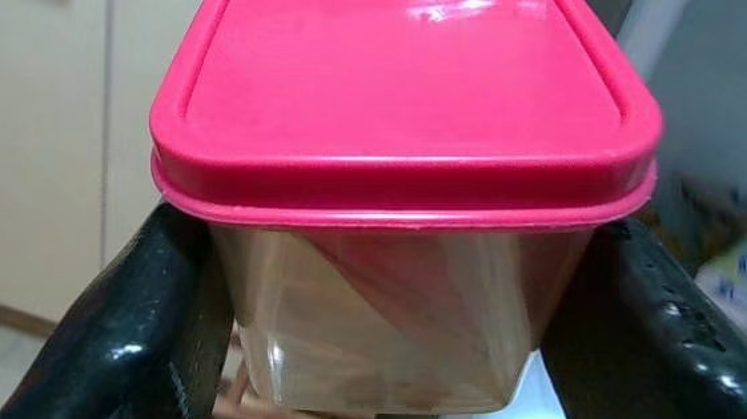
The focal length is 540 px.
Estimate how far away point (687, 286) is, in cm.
6.5
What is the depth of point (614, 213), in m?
0.06
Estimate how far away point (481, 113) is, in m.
0.07
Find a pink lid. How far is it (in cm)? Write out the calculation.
Pixel: (378, 69)
Opposite edges: (171, 65), (635, 73)
Size in pixels = √((635 − 171)² + (73 − 65)²) = 464 px
Physical size ≈ 6.3 cm
Distance from the camera = focal length × physical size ÷ size in pixels = 540 × 6.3 ÷ 464 = 7.3 cm
